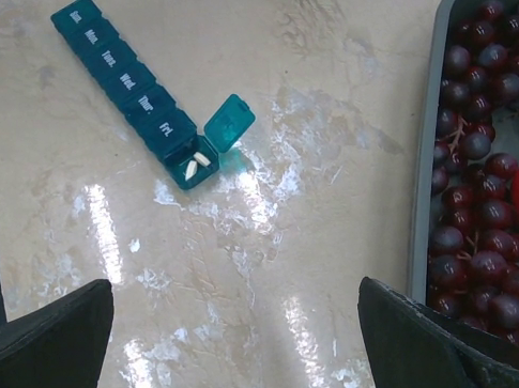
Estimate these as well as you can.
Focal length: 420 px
In the left-right direction, the fruit tray seen at (420, 187) is displaced from the claw by 4.6 inches right.
Projected onto the approach axis, the distance from the fingertips to the fruit tray seen at (420, 187) comes to 4.5 inches.
